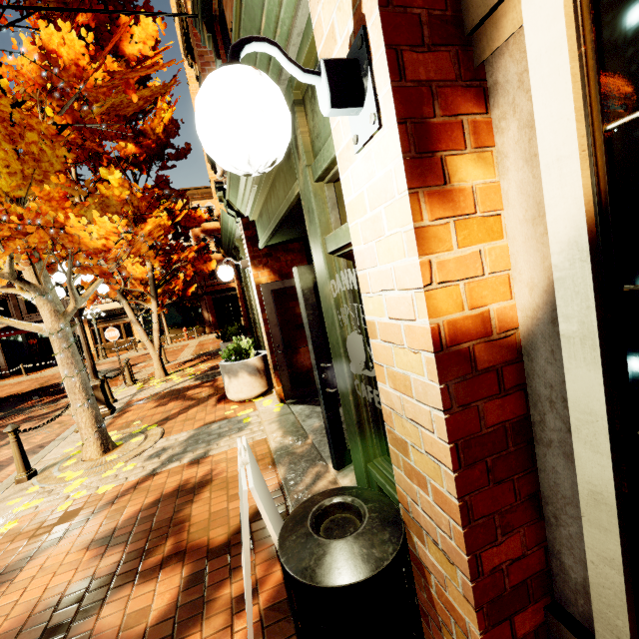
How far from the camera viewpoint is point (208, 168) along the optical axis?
1001 cm

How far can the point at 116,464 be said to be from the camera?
189 inches

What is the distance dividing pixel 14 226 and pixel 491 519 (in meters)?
5.70

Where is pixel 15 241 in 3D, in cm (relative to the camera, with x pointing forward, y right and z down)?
(381, -363, -94)

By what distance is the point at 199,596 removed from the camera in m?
2.37

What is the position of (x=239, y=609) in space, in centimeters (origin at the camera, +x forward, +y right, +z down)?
(221, -56, 201)

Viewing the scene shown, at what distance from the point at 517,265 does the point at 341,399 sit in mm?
1833

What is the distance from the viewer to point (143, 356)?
1966 centimetres

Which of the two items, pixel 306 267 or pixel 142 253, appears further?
pixel 142 253

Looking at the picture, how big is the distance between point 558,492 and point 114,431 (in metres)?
7.27

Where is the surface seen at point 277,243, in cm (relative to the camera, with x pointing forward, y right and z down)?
(561, -74, -134)

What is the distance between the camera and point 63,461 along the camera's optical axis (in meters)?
5.31

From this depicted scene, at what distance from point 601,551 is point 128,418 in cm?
813

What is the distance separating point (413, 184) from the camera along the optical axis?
1.04 m

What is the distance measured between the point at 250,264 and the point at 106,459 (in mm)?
3921

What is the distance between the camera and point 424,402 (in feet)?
3.97

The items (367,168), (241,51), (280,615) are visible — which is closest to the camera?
(241,51)

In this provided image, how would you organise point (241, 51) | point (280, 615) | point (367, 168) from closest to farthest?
point (241, 51), point (367, 168), point (280, 615)

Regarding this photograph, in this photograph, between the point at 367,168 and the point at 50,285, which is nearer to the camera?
the point at 367,168

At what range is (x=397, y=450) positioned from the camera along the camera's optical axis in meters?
1.53

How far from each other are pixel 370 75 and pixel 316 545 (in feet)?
6.11

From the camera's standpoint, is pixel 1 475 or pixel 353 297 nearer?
pixel 353 297

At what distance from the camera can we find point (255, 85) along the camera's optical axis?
919 mm
